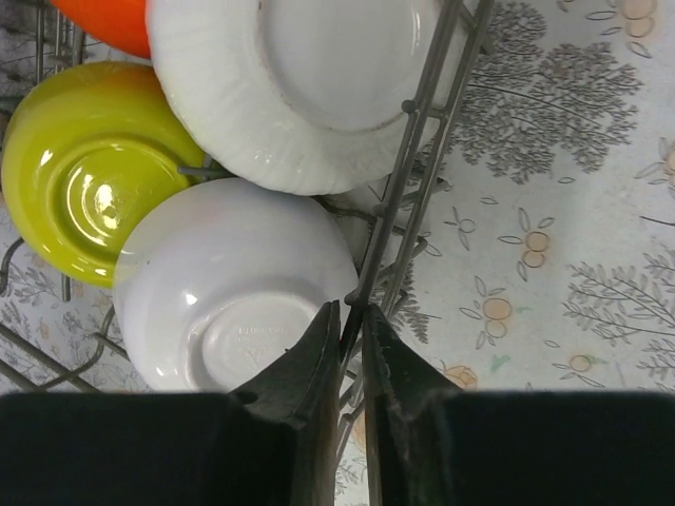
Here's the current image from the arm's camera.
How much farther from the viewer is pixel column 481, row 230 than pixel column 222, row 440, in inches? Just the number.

6.9

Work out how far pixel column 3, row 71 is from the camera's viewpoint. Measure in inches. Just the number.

12.6

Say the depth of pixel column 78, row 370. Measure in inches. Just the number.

14.4

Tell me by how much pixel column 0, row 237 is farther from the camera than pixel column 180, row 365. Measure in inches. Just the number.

8.4

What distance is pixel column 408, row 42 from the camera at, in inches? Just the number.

5.9

